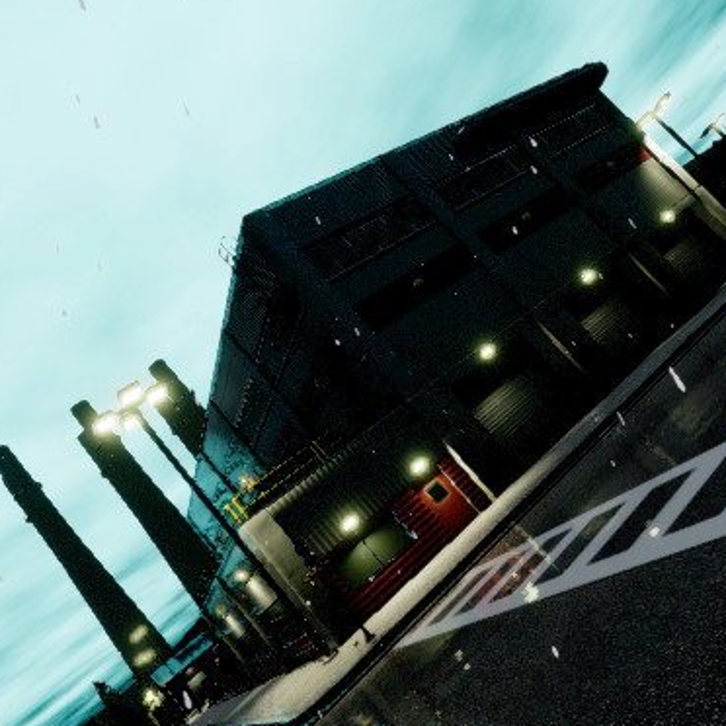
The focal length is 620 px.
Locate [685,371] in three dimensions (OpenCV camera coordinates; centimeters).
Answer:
(887, 37, 1755)

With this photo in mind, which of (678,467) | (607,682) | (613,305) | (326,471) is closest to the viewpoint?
(607,682)

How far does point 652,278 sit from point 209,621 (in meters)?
28.9

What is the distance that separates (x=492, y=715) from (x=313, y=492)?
15227mm

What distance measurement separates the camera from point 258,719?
1730 cm

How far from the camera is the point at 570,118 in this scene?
37.5 meters

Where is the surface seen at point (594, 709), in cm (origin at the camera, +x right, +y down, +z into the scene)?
(180, 271, 461)

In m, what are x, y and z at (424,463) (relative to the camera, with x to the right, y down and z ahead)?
(2.24, 3.82, 22.76)

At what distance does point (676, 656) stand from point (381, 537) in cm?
1694

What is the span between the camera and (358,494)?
69.9 ft

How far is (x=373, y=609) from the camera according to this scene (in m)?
19.3

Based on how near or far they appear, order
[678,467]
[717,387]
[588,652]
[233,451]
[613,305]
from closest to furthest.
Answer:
[588,652] < [678,467] < [717,387] < [613,305] < [233,451]

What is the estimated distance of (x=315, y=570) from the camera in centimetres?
1447

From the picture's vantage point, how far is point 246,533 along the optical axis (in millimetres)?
19291

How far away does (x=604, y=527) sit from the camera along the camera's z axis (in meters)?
9.22

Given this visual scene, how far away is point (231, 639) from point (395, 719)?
26.1 metres

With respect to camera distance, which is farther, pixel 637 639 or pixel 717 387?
pixel 717 387

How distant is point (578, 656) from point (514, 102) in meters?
32.8

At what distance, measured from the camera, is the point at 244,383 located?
34122 mm

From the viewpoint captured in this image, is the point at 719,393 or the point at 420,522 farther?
the point at 420,522

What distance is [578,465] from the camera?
16932mm

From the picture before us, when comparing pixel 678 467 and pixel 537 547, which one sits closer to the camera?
pixel 678 467

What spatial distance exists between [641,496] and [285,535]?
12.8m
